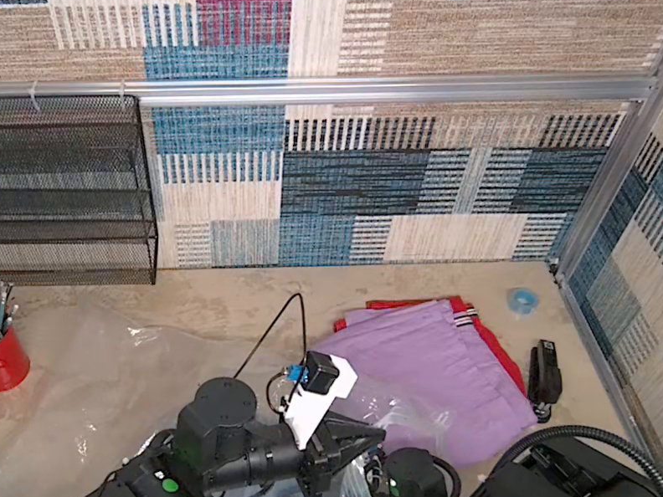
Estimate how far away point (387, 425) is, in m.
0.68
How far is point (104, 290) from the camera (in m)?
1.22
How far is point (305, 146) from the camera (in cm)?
106.9
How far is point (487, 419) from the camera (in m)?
0.94
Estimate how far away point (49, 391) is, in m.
1.02
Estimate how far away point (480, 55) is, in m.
0.94
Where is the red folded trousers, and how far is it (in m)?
(460, 309), 1.112 m
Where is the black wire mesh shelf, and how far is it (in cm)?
(35, 189), 111.8 cm
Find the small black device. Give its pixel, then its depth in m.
(543, 389), 1.001 m
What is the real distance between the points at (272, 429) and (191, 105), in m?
0.59
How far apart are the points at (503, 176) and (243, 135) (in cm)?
46.5
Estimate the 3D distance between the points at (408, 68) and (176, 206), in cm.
44.9
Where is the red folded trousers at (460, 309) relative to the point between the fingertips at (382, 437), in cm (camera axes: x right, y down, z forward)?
23.6, -15.4, 43.4
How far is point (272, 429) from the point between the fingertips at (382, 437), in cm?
12.7
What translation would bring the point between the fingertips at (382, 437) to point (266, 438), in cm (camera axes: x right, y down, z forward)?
-12.7, -0.6, -5.0
